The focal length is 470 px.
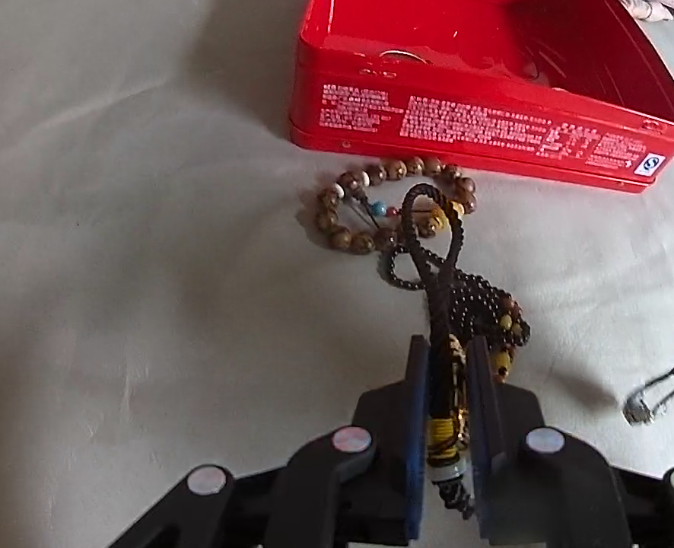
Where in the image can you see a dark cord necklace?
(437, 256)

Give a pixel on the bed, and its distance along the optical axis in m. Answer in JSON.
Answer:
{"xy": [63, 272], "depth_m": 0.208}

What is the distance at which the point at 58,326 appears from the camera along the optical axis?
19.5cm

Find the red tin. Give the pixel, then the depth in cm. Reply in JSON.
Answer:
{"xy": [482, 119], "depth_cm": 23.0}

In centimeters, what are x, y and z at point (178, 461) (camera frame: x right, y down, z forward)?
(-6.8, 7.6, 17.4)

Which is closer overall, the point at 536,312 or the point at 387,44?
the point at 536,312

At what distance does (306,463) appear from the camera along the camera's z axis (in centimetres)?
7.7

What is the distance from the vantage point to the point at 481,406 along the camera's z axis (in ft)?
0.287

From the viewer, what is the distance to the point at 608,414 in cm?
19.7

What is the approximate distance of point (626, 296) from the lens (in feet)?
0.757

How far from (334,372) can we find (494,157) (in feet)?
0.504

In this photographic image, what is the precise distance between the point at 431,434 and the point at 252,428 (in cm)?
9.4

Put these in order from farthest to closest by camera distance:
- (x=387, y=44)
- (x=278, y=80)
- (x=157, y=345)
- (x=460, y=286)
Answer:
(x=387, y=44)
(x=278, y=80)
(x=460, y=286)
(x=157, y=345)

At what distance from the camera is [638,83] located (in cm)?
27.8

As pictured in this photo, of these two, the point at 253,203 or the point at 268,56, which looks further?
the point at 268,56

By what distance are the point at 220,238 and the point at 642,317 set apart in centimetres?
23.3

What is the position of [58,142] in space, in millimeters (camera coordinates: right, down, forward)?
(-178, -74, 245)

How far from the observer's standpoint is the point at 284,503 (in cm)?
6.8

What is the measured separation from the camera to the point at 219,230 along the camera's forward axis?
227 mm

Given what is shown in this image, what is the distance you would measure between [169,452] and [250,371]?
0.051 m
